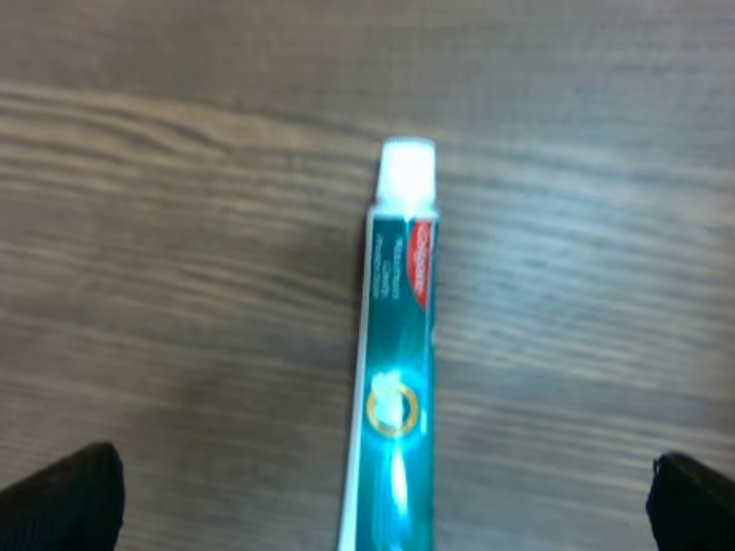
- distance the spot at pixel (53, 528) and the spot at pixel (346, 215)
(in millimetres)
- 117 millimetres.
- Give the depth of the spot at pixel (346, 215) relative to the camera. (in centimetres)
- 17.4 centimetres.
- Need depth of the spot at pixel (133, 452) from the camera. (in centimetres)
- 17.7 centimetres.
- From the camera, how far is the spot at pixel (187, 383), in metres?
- 0.177 metres.
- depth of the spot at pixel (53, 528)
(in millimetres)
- 78 millimetres.
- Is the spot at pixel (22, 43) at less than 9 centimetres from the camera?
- No.
